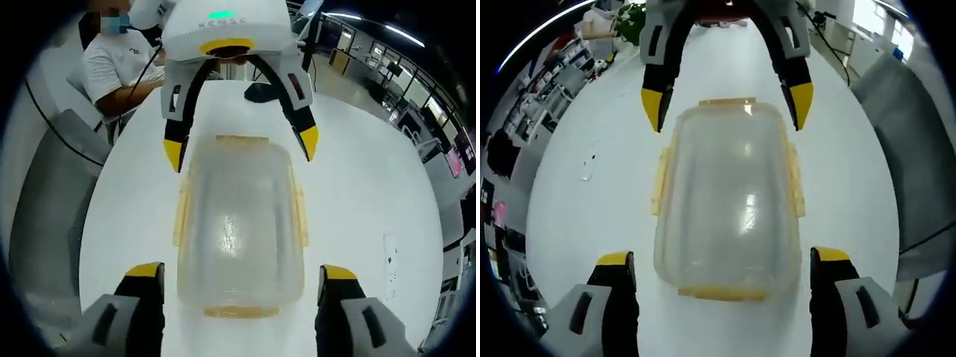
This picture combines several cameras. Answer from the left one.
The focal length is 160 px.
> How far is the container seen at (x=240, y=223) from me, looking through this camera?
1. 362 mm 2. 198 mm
2.
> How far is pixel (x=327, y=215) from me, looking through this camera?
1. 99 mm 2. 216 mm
2.
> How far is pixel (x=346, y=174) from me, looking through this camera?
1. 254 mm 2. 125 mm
1.
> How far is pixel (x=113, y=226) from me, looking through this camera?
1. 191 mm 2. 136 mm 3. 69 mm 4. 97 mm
1.
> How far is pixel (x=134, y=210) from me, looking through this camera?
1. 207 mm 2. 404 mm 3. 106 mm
1.
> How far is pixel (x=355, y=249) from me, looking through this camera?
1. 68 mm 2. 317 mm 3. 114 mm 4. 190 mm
4.
